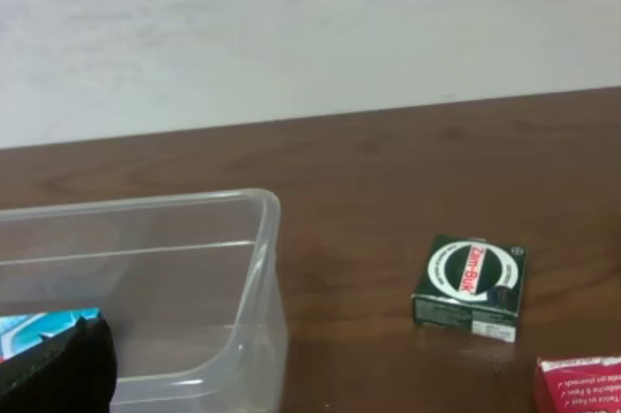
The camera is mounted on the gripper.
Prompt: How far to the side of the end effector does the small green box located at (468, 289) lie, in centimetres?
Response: Around 5.6 centimeters to the right.

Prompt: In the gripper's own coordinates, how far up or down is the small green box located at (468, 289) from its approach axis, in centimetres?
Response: It's 12.3 centimeters down in the gripper's frame.

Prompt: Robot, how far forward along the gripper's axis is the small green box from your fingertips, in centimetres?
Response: 18.6 centimeters forward.

